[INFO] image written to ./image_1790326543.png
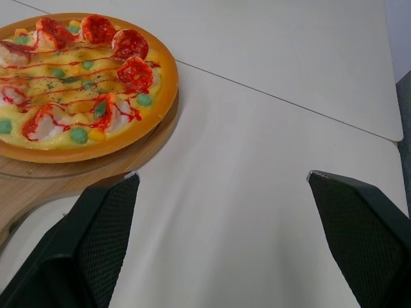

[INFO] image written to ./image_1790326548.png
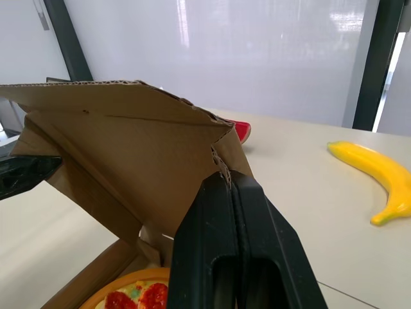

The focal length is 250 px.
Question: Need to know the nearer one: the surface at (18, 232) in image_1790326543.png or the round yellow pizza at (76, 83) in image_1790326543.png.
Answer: The surface at (18, 232) in image_1790326543.png

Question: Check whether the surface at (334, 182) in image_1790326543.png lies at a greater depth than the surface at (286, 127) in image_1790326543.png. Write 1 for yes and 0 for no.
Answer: 0

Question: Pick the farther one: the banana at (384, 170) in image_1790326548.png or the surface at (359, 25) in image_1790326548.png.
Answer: The surface at (359, 25) in image_1790326548.png

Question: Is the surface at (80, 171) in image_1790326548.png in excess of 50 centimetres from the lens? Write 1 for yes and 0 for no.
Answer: 0

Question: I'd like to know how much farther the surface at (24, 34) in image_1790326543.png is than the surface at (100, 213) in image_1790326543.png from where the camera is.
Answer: 15.5 centimetres

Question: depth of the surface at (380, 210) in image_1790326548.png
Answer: 33.6 centimetres

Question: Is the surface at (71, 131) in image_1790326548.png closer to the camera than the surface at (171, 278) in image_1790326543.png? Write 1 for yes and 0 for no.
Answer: 0

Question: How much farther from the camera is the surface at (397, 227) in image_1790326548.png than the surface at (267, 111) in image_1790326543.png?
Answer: 4.9 centimetres

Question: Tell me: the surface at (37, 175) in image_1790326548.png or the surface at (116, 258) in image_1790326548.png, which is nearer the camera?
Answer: The surface at (37, 175) in image_1790326548.png

